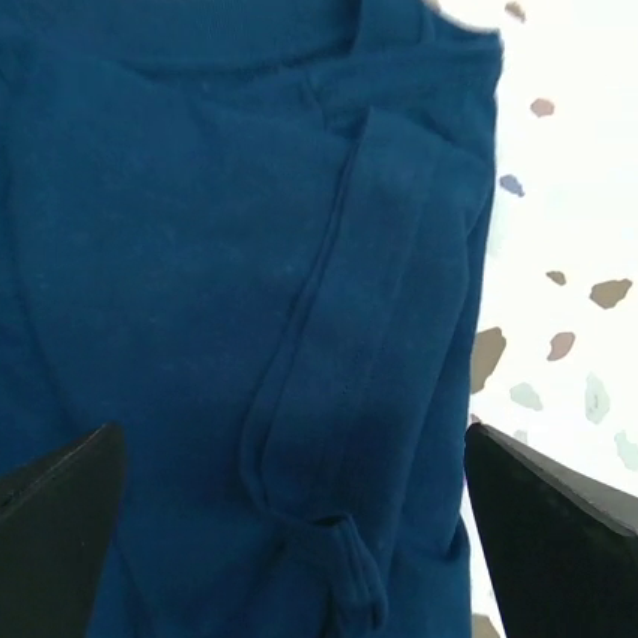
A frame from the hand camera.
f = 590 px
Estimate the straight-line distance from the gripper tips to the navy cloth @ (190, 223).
It's 0.080 meters.
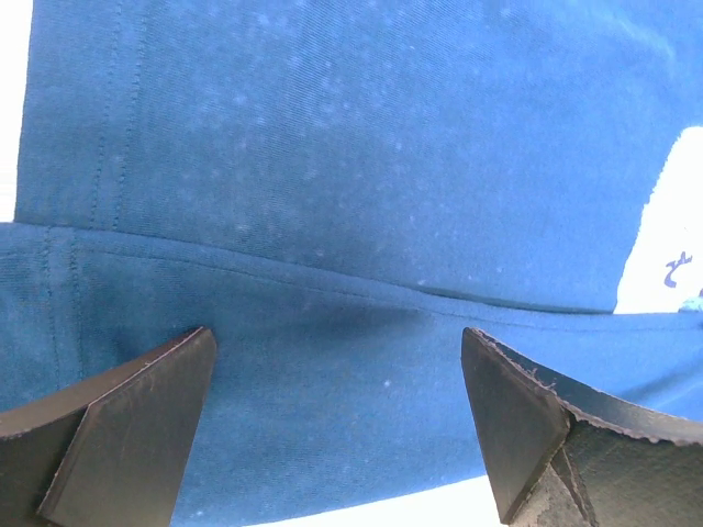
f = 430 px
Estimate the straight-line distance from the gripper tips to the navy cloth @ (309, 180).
It's 0.055 meters.
